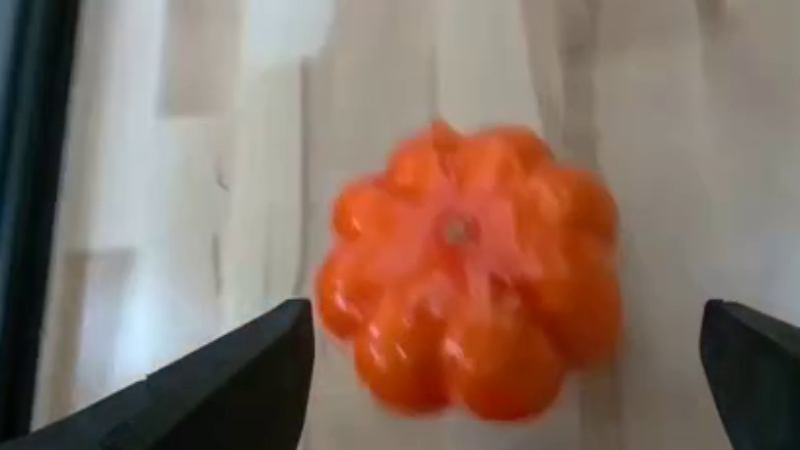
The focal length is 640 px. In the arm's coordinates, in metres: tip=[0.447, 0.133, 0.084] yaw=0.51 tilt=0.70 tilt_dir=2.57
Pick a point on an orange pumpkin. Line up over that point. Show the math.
Orange pumpkin: pixel (468, 270)
Going straight down, the gripper lands at: (559, 338)
Error right in the image ≈ -0.018 m
Error up in the image ≈ 0.015 m
Image right, in the arm's axes = (cos(yaw), sin(yaw)) = (cos(0.51), sin(0.51)) = (0.873, 0.488)
Image up, in the arm's axes = (-sin(yaw), cos(yaw)) = (-0.488, 0.873)
Move = error right * image right + error up * image up = -0.018 * (0.873, 0.488) + 0.015 * (-0.488, 0.873) = (-0.023, 0.004) m
New position = tip + move = (0.447, 0.133) + (-0.023, 0.004) = (0.424, 0.137) m
Distance to move = sqrt((-0.023)^2 + 0.004^2) = 0.023 m
Lined up already (within 0.02 m)? 0.023 >= 0.02, so no
